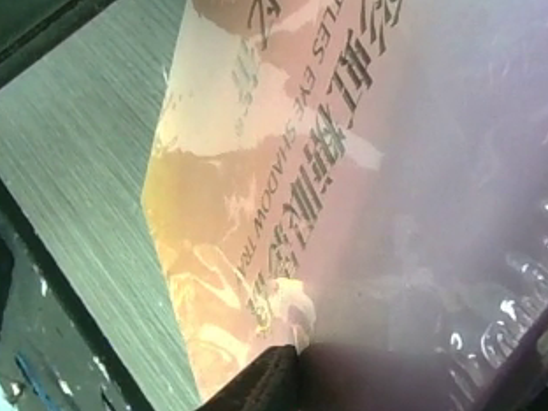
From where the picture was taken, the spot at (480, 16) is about ten centimetres away.
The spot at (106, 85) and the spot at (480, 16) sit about twenty centimetres from each other.
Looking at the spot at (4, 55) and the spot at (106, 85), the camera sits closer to the spot at (4, 55).
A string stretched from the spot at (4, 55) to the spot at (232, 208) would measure five centimetres.
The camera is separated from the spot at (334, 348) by thirteen centimetres.
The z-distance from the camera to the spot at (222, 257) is eighteen centimetres.
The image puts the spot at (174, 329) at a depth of twenty-seven centimetres.
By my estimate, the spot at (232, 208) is seventeen centimetres from the camera.
